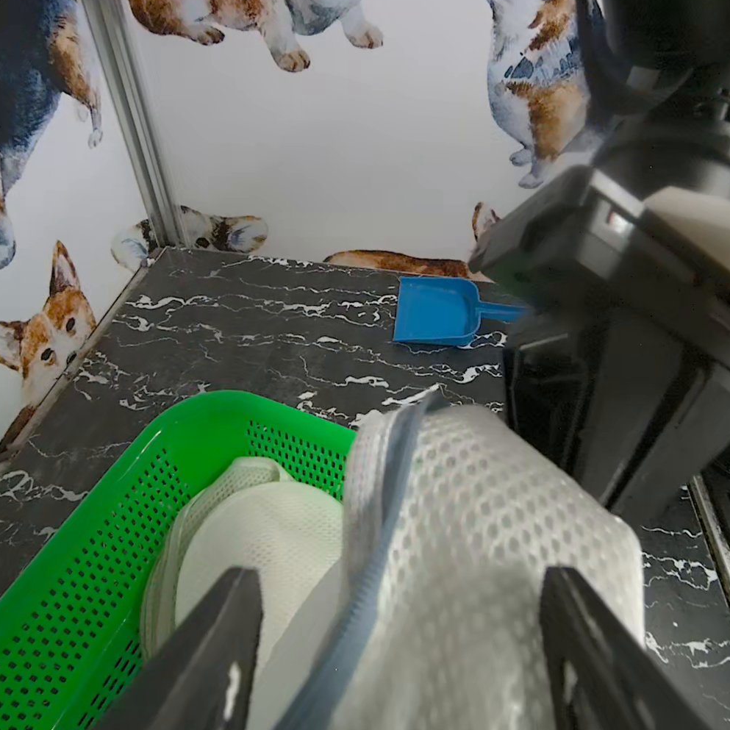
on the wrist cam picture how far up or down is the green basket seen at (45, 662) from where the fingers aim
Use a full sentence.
In gripper coordinates, the vertical delta from the gripper's pointing axis to the green basket is 27.2 cm down.

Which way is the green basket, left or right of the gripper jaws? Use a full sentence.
To center on the green basket, the arm must translate left.

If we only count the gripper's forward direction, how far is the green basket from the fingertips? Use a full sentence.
In the gripper's forward direction, the gap from the tips to the green basket measures 14.3 cm.

